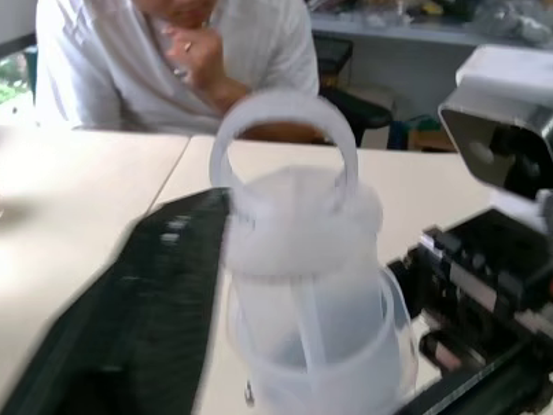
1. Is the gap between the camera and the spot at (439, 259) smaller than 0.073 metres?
No
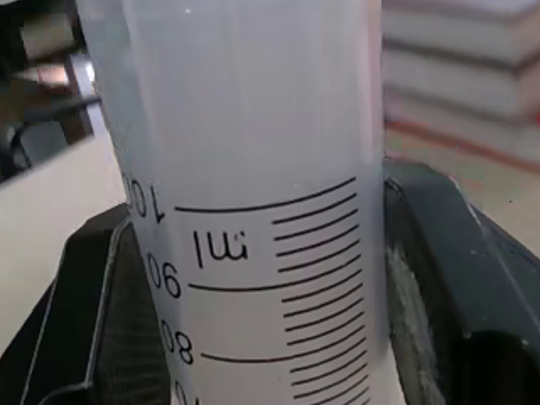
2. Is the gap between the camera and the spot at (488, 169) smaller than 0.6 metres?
Yes
